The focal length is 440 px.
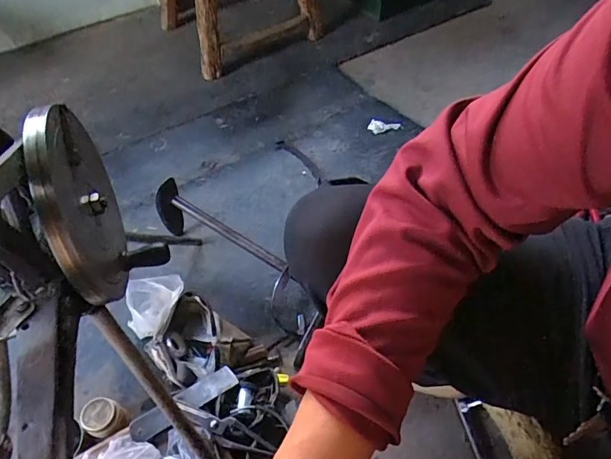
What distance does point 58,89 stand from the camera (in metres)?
1.09

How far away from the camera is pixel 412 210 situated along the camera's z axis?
0.994 ft

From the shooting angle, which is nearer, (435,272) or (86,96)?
(435,272)

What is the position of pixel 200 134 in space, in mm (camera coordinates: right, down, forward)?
(-234, -211, 981)

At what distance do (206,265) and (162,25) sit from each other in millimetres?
630

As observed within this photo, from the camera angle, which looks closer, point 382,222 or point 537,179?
point 537,179

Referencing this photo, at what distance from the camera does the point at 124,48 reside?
1.03 metres

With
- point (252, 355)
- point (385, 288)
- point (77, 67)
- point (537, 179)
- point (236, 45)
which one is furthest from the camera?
point (77, 67)

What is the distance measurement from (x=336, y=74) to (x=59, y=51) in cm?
65.1

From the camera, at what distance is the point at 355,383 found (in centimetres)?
26.8

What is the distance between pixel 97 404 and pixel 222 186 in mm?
470

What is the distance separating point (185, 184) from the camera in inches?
37.28

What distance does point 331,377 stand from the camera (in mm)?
274

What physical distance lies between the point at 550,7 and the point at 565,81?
3.071 feet

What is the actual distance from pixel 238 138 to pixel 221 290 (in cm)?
35.1

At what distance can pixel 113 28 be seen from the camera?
1.06m

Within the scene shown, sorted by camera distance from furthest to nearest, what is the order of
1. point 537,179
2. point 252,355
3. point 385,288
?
point 252,355
point 385,288
point 537,179

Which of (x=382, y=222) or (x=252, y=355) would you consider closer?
(x=382, y=222)

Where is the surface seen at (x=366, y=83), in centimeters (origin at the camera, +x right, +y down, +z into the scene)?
(12.9, -31.1, 94.0)

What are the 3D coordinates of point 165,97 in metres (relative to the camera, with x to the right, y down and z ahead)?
(-0.321, -0.304, 1.017)

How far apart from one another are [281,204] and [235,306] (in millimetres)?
235

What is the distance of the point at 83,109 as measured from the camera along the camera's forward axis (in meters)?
1.11

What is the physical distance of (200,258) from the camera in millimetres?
853
